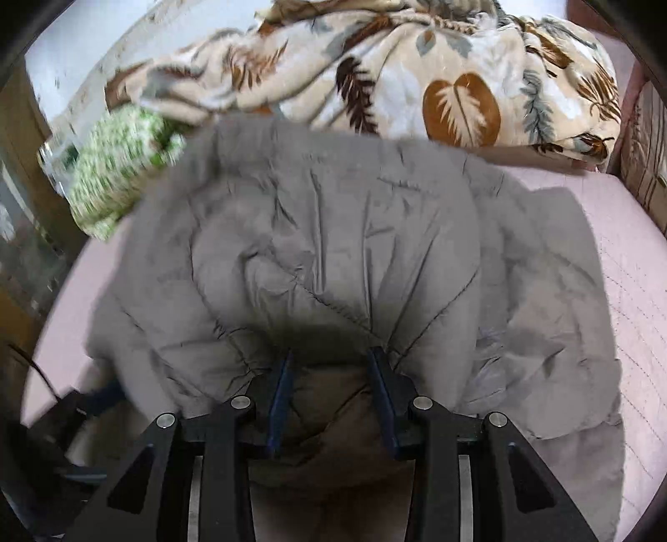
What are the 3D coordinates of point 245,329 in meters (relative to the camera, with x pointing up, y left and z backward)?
(-0.021, 0.042, -0.121)

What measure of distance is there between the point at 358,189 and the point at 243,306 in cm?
8.7

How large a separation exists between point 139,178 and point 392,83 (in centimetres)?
44.6

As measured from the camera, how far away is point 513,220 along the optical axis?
139 millimetres

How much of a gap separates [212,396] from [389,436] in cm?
9.1

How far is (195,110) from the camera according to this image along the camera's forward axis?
0.28 metres

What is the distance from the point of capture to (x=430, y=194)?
0.12m

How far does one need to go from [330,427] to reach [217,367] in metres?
0.06

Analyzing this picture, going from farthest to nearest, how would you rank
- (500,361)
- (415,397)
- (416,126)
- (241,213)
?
(416,126) > (241,213) > (500,361) > (415,397)

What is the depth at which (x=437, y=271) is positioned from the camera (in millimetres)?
107

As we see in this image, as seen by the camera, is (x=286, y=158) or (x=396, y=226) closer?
(x=396, y=226)

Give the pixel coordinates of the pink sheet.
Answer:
(625,259)

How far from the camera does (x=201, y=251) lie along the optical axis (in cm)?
13.3

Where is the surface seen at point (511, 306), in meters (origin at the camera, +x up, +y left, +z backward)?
(-0.010, -0.100, -0.115)

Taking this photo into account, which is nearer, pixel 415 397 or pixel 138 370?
pixel 415 397

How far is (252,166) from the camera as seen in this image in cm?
15.8

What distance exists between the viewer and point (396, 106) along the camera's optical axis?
27.4cm

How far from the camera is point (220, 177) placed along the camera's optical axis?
0.521 feet
